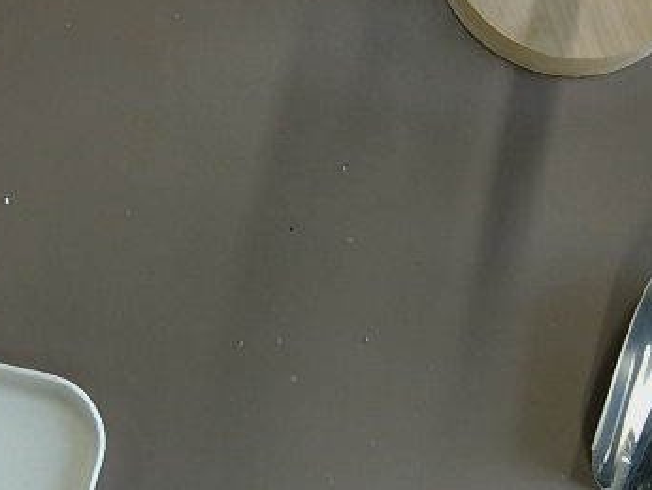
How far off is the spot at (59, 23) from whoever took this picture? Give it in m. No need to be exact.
0.48
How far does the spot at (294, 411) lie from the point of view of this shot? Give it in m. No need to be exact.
0.44
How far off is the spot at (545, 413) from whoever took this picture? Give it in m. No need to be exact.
0.44
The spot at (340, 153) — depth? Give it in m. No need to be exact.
0.47
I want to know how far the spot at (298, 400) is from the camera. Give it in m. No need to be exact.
0.44
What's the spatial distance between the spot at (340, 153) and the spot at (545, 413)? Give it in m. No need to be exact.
0.17
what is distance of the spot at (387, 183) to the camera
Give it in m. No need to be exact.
0.47
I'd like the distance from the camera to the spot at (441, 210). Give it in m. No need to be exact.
0.47
